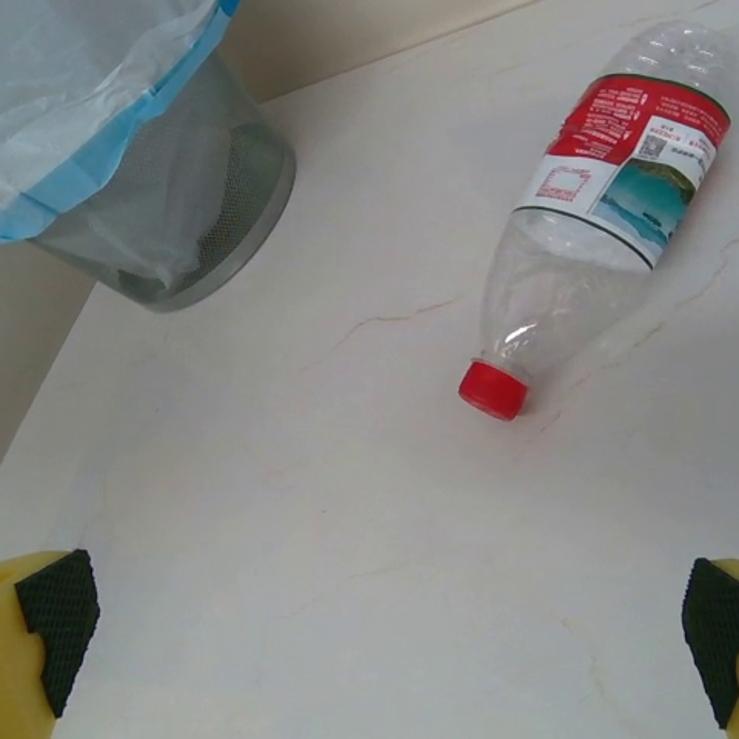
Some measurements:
- Where, left or right, would the red cap near (488, 388) be in a top-bottom flipped copy of the picture?
- Right
- Would light from a torch held at the red cap near (488, 388) have to travel right or left across the picture to reach the wider bottle near (616, 183)?
- Right
